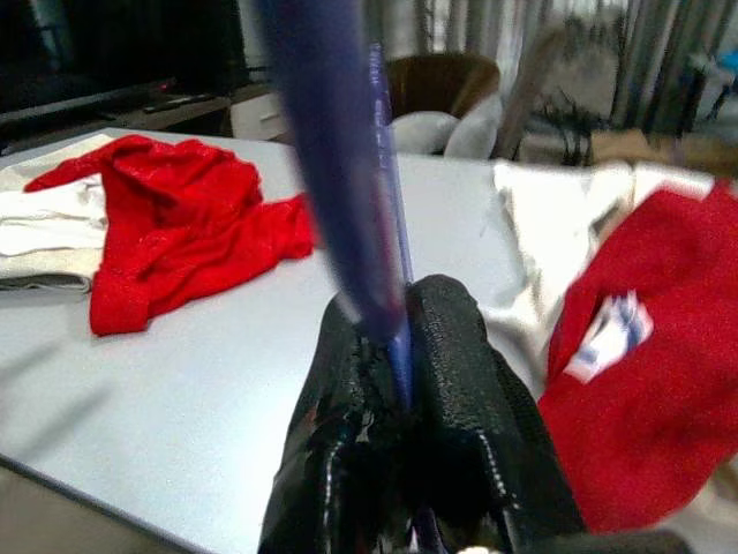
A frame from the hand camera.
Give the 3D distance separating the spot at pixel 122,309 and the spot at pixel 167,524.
0.197 m
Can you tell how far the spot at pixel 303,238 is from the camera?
0.529 m
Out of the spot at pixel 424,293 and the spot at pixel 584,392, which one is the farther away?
the spot at pixel 584,392
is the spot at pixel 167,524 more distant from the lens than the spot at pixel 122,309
no
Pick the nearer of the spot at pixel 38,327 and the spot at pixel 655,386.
the spot at pixel 655,386
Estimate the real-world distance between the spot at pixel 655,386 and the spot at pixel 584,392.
0.035 m
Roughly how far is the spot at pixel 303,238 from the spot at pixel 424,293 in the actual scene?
0.459 m
